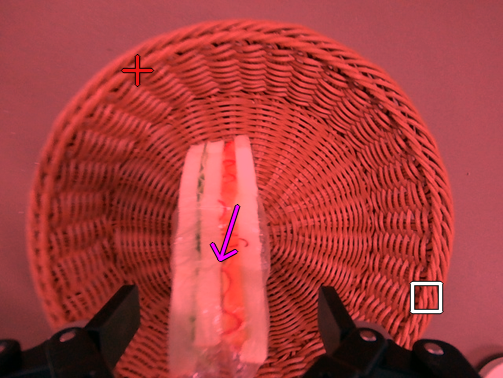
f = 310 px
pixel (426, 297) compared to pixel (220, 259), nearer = pixel (220, 259)
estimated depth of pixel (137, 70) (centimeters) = 19
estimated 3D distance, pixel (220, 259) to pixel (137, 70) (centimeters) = 13
